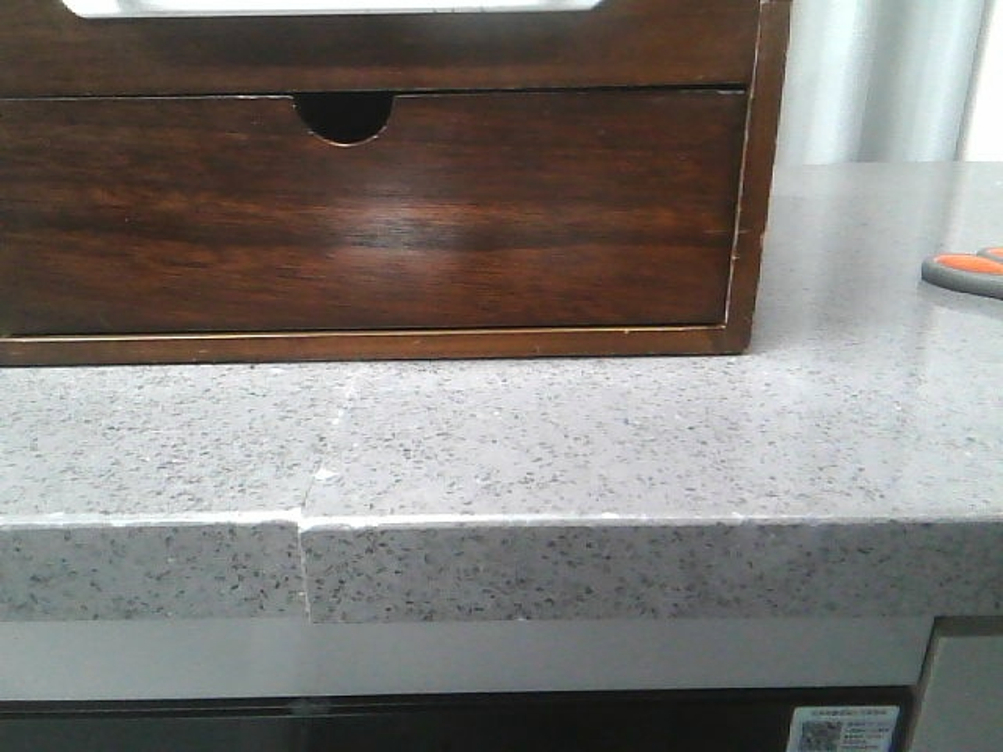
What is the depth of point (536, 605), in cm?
24.8
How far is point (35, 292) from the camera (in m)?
0.332
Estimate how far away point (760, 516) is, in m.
0.239
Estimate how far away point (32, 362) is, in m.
0.344
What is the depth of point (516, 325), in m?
0.344
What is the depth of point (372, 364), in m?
0.345
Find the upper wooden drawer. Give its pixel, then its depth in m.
(47, 50), 0.299 m
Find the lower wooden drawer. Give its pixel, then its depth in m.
(224, 213), 0.322 m
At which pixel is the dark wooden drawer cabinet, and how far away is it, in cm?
(604, 179), 31.9 cm
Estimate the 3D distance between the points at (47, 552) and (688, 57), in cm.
28.8
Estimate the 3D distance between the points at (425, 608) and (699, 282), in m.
0.181
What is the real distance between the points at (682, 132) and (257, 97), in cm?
17.1
